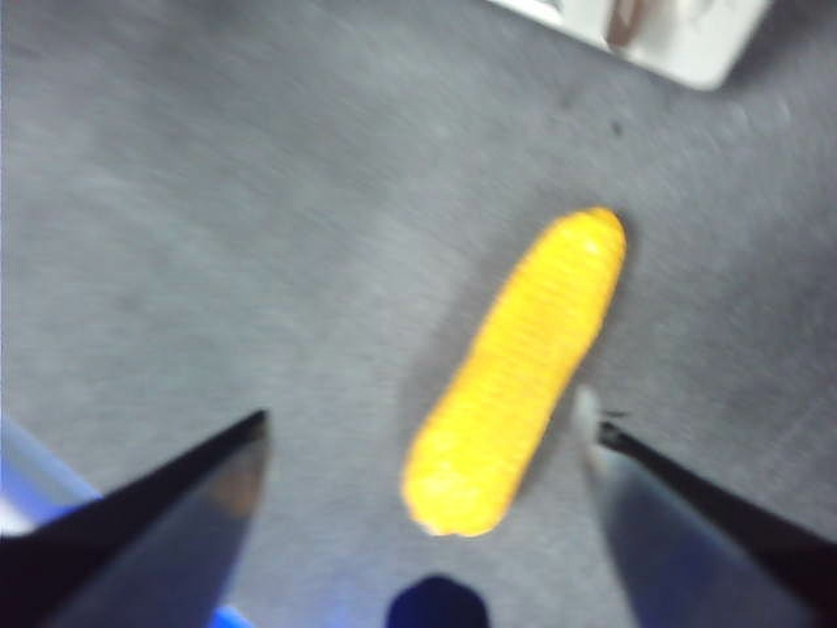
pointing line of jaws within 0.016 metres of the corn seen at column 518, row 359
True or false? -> False.
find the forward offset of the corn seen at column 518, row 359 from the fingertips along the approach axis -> 75 millimetres.
